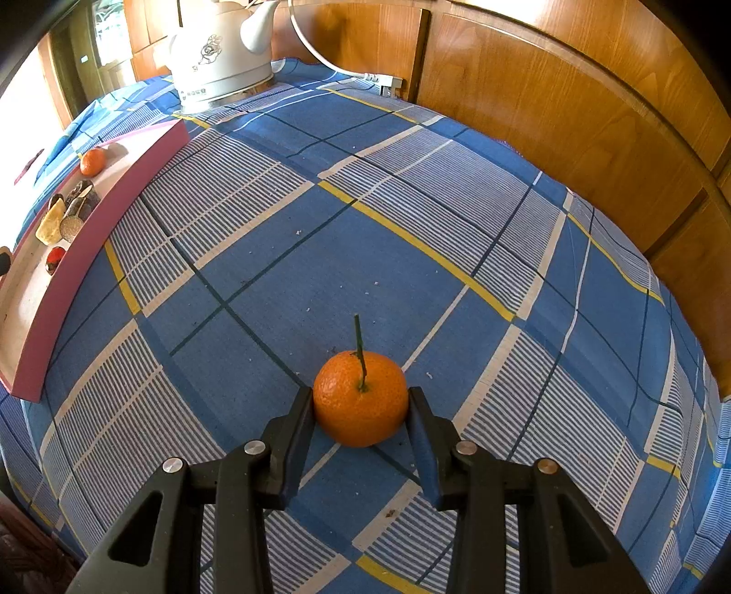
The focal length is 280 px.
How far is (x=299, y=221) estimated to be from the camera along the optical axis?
0.174 m

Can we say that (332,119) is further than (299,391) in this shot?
Yes

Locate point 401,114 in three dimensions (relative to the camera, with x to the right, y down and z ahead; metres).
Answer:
(0.047, -0.231, 0.255)

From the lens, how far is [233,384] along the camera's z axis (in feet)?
0.416

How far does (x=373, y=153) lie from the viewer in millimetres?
213

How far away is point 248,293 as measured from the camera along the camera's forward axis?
149 millimetres

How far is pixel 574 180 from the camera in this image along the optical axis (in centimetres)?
23.5

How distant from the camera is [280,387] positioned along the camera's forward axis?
0.422ft

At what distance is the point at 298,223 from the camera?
0.567 ft

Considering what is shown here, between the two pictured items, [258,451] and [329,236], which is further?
[329,236]

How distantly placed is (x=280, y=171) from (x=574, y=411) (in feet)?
0.889

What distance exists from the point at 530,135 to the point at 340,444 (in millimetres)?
369

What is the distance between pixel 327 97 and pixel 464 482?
1.258ft

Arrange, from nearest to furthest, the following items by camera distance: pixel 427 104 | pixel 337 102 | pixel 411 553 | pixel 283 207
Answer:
pixel 411 553 < pixel 283 207 < pixel 337 102 < pixel 427 104

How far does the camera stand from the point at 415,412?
0.331 ft

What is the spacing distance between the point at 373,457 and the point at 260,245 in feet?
0.450

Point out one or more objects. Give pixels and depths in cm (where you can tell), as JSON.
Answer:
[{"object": "green stem", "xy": [358, 335]}, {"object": "socket strip", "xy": [384, 82], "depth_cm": 27.2}, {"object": "blue checked tablecloth", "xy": [411, 220], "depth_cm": 18.1}]

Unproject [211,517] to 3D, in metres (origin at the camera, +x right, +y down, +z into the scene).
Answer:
(-0.071, 0.095, 0.096)
